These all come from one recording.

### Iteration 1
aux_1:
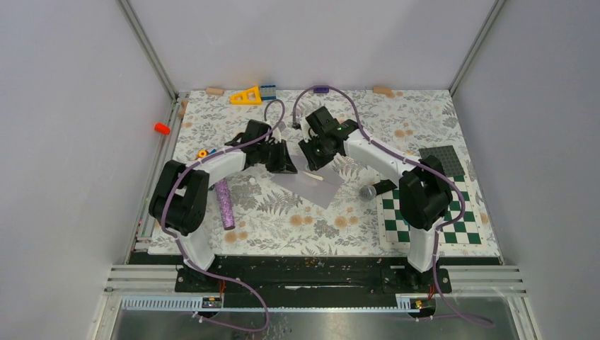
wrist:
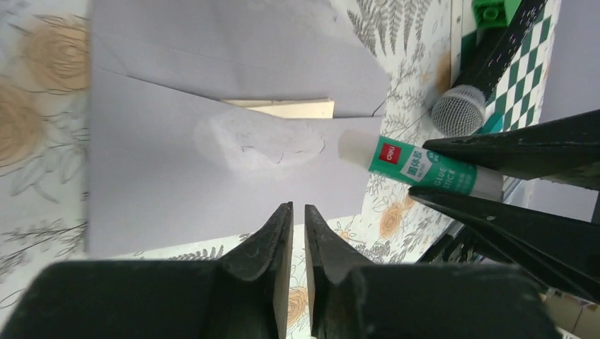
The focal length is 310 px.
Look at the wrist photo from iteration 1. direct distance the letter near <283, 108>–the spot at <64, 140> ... 12.1 cm
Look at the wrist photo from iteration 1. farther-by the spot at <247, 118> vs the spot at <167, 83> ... 3.5 cm

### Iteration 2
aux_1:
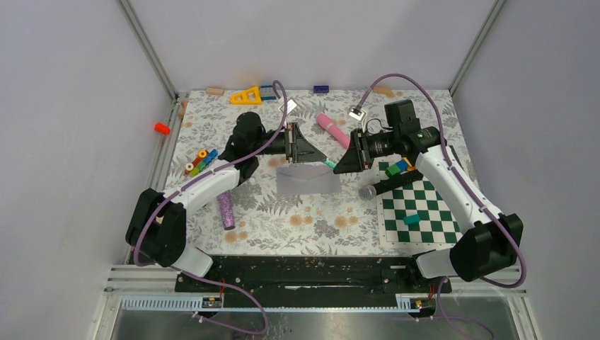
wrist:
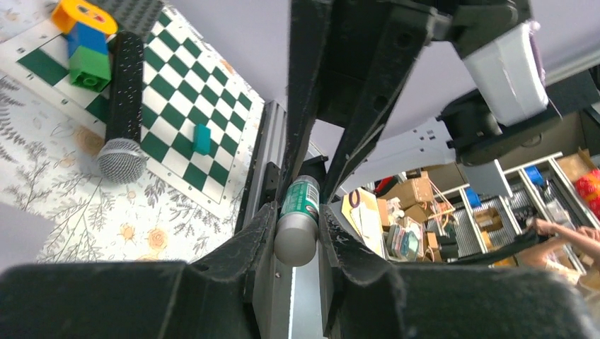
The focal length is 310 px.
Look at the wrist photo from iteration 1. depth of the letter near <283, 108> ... 20.5 cm
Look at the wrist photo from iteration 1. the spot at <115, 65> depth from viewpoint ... 14.0 cm
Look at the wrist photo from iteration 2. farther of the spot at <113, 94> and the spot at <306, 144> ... the spot at <113, 94>
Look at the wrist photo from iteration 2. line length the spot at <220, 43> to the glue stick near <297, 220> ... 64.3 cm
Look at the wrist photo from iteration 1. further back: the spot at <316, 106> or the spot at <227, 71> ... the spot at <316, 106>
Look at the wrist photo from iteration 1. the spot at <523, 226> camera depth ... 10.7 cm
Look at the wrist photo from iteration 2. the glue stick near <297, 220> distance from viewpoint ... 12.6 cm
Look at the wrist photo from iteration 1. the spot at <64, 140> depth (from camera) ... 13.5 cm
